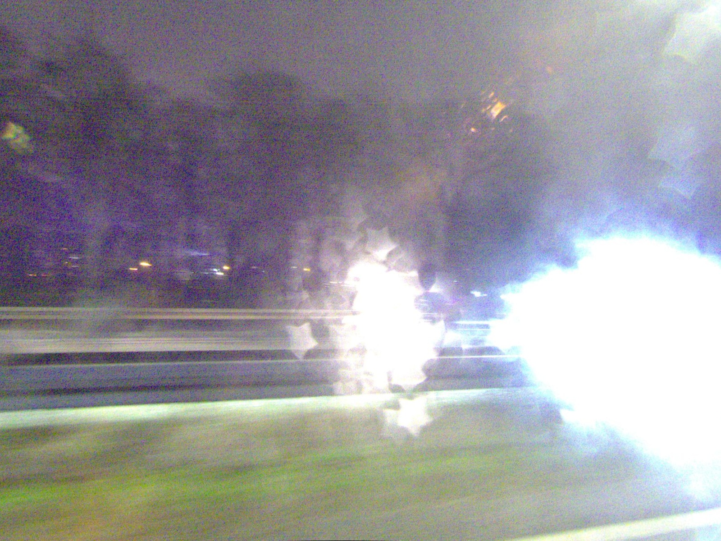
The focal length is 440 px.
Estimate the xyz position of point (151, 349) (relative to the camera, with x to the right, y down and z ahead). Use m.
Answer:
(-4.41, 1.60, 9.18)

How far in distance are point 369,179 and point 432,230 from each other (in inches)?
161

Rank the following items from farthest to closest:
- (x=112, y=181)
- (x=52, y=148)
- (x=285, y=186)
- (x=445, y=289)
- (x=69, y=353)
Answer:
(x=445, y=289) → (x=285, y=186) → (x=112, y=181) → (x=52, y=148) → (x=69, y=353)

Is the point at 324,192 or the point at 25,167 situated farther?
the point at 25,167

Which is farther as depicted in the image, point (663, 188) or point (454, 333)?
point (663, 188)

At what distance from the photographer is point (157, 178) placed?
2037 cm

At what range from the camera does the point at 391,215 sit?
58.4ft

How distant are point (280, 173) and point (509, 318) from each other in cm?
1149

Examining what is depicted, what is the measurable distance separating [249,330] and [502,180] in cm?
2545

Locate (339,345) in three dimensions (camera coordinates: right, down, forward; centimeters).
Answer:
(-50, 171, 1049)

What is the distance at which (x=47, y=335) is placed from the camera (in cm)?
1103

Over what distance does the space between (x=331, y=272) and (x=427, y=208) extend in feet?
41.9

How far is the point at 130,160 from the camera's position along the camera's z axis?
18.2m

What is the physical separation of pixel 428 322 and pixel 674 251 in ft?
139

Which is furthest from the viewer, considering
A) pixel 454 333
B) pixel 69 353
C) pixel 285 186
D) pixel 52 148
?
pixel 285 186

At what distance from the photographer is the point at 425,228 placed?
1959cm

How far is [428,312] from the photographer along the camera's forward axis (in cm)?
1107

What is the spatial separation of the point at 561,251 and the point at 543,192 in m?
23.6

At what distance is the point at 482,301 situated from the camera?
11.9 m

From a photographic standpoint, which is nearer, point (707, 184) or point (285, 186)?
point (285, 186)

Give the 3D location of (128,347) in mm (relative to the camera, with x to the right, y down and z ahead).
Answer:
(-5029, 1604, 9412)

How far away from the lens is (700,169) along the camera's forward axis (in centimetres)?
4811

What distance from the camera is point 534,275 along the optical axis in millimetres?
48127
